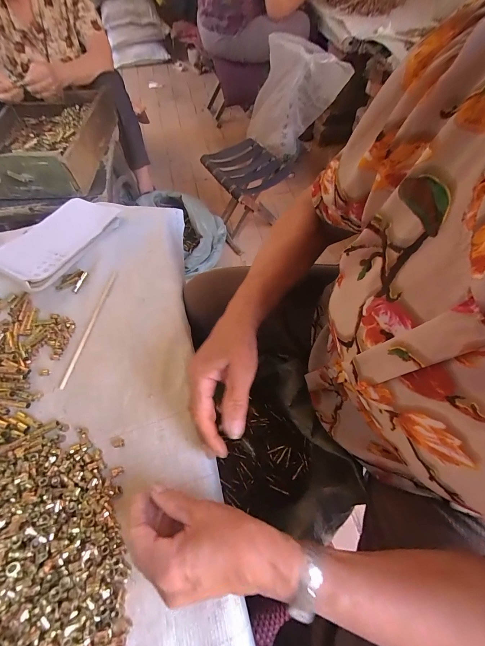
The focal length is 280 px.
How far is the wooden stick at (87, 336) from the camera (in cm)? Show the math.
Edges: (115, 272), (61, 390)
True size ≈ 19.5 cm
Size in pixels = √((115 − 61)² + (390 − 272)²) = 130 px
Depth = focal length × true size / size in pixels = 280 × 19.5 / 130 = 42.0 cm
